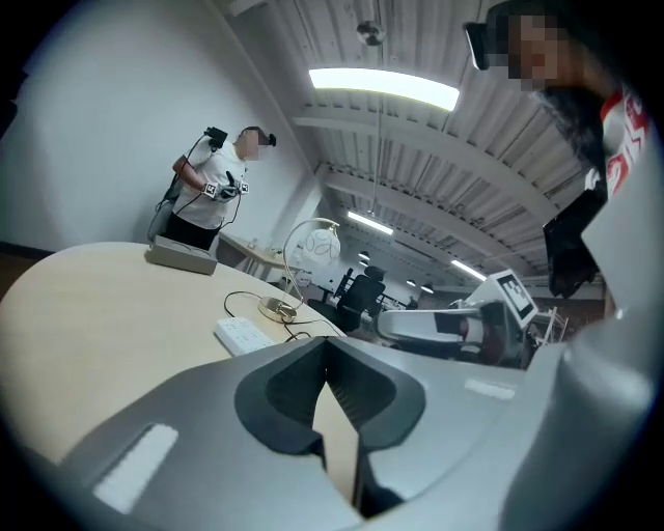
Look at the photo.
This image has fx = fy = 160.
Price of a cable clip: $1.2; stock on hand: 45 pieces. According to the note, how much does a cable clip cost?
$1.2

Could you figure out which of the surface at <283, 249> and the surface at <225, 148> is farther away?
the surface at <225, 148>

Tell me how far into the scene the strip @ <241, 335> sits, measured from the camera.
about 11.0 in

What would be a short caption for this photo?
Gripper's-eye view of a workshop table

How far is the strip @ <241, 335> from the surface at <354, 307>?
about 60.0 in

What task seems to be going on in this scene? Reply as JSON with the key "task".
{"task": "people wearing head-mounted gear operating or demonstrating grippers around a table"}

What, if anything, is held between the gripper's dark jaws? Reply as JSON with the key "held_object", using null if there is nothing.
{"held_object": null}

